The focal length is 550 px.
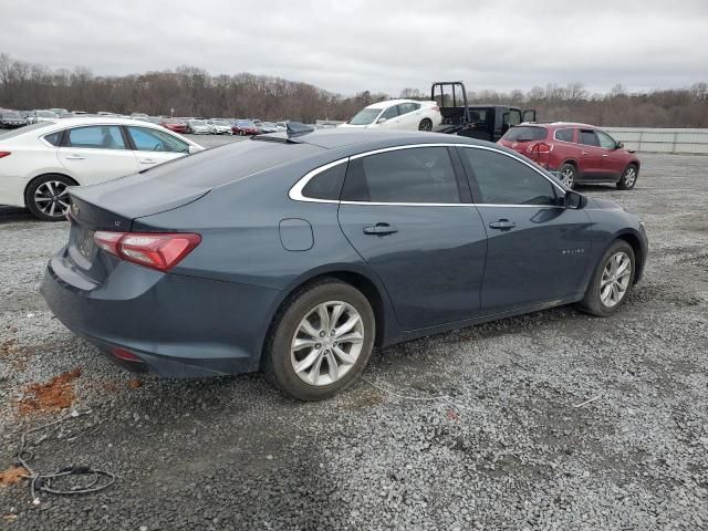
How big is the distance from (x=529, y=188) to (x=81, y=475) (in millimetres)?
3399

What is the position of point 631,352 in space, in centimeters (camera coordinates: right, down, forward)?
(204, 64, 406)

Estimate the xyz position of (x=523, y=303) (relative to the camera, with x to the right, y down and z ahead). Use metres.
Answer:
(1.26, 0.28, 4.09)

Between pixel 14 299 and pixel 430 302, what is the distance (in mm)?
3507

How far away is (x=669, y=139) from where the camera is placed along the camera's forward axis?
33000 mm

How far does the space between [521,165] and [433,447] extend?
2.31 meters

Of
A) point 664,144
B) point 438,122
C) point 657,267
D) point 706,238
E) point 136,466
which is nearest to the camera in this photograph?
point 136,466

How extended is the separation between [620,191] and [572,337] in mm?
10881

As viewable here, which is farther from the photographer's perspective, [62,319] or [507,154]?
[507,154]

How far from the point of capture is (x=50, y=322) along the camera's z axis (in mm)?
4117

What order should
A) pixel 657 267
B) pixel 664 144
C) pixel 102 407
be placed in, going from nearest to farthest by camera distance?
pixel 102 407, pixel 657 267, pixel 664 144

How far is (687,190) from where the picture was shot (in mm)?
14172

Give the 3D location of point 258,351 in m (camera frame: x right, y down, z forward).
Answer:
(-0.50, 0.45, 2.90)

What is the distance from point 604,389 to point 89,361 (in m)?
3.28

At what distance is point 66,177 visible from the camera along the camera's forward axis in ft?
25.3

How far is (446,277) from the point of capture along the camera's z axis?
11.7ft

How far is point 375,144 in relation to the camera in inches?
138

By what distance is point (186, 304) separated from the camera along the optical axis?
2682mm

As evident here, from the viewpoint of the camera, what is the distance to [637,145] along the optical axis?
34375 millimetres

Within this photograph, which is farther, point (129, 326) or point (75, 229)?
point (75, 229)

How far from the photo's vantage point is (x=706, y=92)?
68.0 metres

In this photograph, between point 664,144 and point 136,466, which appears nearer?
point 136,466

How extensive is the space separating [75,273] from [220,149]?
137cm
